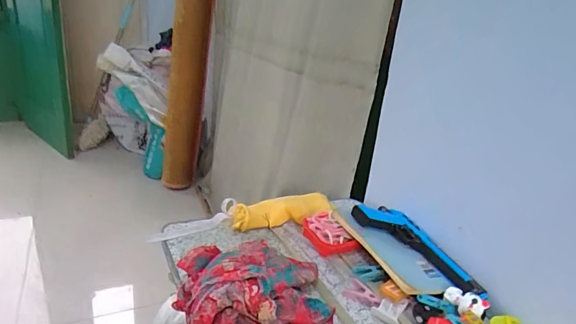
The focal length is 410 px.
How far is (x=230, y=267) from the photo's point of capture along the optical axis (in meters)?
0.49

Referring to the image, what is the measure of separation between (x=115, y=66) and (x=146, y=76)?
0.12 m

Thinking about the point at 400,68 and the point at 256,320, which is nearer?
the point at 256,320

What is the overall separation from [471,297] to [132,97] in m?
1.58

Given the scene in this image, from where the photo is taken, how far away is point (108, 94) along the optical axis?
205.0 centimetres

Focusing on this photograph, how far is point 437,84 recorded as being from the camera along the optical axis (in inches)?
28.47

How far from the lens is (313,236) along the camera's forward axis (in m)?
0.66

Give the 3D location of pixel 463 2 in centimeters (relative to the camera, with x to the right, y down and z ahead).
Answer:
(27.8, -25.2, 65.4)

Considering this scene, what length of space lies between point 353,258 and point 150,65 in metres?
1.60

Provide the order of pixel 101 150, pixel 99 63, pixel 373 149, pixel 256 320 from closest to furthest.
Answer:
pixel 256 320, pixel 373 149, pixel 99 63, pixel 101 150

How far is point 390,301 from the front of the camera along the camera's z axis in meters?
0.57

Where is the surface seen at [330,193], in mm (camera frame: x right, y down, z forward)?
(96, 73, 942)

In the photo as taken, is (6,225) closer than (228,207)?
No

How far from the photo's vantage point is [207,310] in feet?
1.45

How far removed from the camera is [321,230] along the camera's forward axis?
664mm

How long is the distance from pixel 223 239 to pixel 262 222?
7.3 cm

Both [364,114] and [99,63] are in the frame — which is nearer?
[364,114]

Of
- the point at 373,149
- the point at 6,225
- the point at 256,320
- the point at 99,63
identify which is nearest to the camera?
the point at 256,320

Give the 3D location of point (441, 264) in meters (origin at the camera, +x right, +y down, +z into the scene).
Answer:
(0.238, 0.159, 0.642)

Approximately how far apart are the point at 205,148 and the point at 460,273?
4.418ft

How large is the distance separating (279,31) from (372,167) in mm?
534

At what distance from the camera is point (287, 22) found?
1.11 meters

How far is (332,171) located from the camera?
93.0cm
